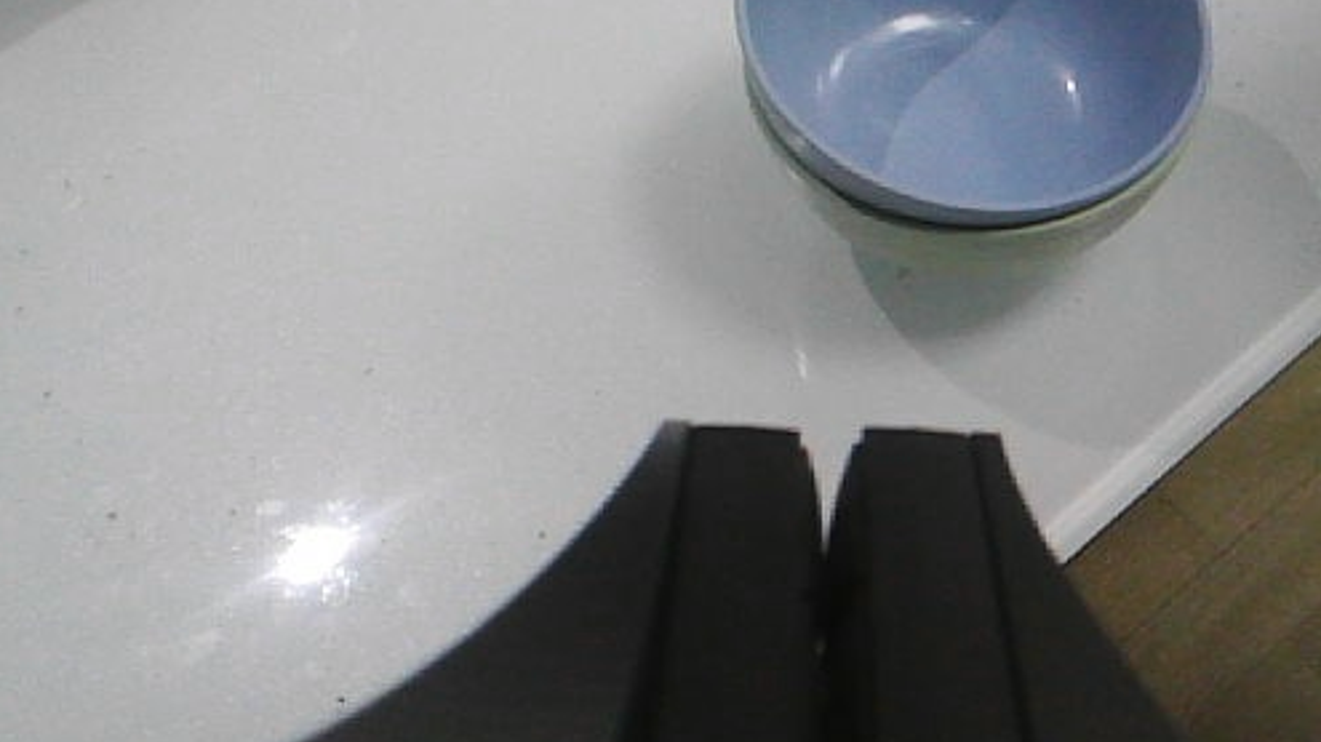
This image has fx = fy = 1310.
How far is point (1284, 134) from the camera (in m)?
0.423
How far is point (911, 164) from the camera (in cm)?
39.9
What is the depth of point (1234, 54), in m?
0.444
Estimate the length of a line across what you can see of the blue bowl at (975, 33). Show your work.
Real size ~ 13.0 cm
Opposite edges: (740, 32), (1207, 32)
Apparent size = 1207 - 740 = 467 px
